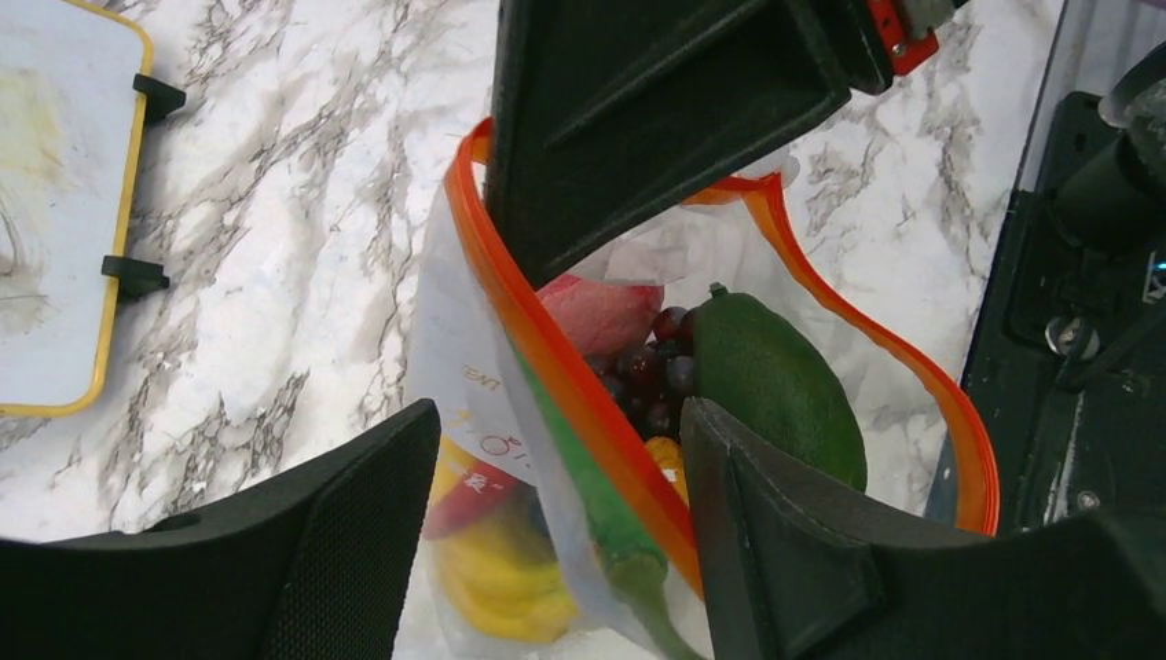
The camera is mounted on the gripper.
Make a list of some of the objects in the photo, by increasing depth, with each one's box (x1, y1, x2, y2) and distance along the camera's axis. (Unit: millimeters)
1. green avocado: [693, 283, 868, 491], 209 mm
2. dark red grape: [666, 356, 696, 400], 236 mm
3. dark red grape: [639, 400, 678, 440], 241 mm
4. dark red grape: [617, 346, 664, 393], 251 mm
5. red fruit: [538, 274, 664, 355], 254 mm
6. white yellow cutting board: [0, 0, 153, 415], 393 mm

